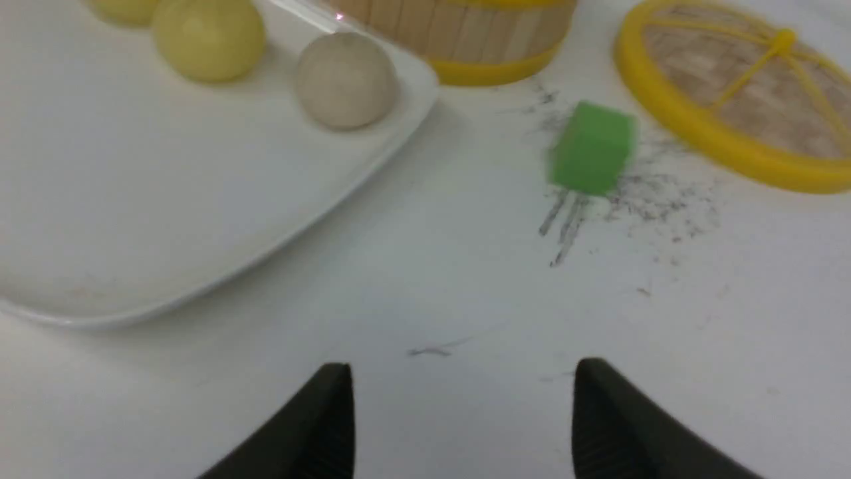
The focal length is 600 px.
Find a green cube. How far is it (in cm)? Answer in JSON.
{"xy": [592, 152], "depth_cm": 32.9}
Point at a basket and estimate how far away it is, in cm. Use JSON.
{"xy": [488, 40], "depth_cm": 36.9}
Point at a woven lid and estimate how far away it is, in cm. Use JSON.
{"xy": [746, 92], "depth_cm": 41.7}
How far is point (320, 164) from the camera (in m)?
0.299
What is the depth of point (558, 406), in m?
0.246
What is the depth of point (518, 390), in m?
0.247
